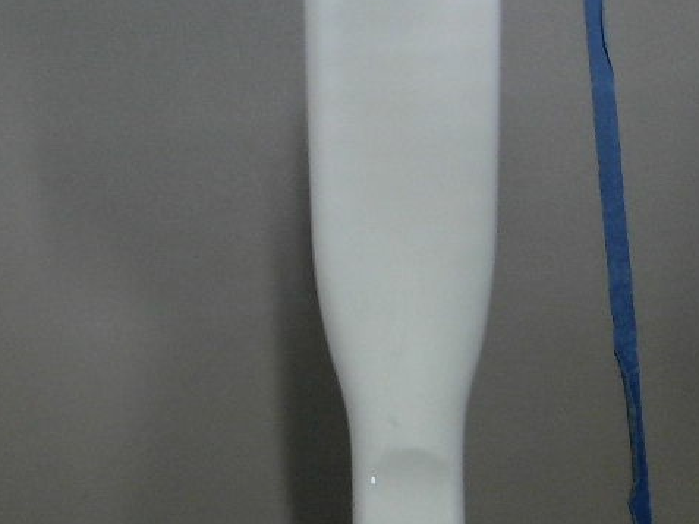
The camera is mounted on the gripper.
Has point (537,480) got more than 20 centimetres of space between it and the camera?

yes

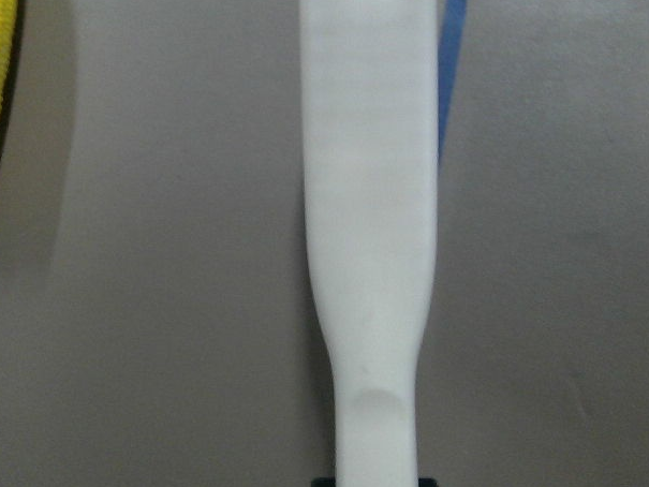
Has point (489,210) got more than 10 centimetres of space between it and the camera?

yes

